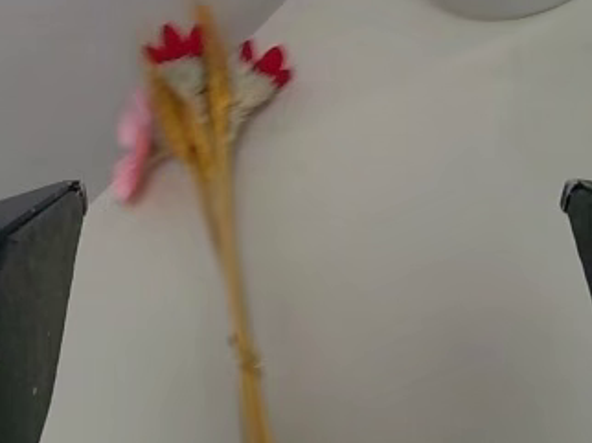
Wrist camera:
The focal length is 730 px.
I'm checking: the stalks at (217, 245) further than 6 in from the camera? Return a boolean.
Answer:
true
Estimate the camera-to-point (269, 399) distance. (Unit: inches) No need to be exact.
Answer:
9 in
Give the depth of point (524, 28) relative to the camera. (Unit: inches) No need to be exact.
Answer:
10 in
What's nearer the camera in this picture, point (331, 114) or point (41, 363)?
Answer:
point (41, 363)
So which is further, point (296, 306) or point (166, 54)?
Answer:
point (166, 54)
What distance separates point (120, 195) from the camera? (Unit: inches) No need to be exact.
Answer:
11 in
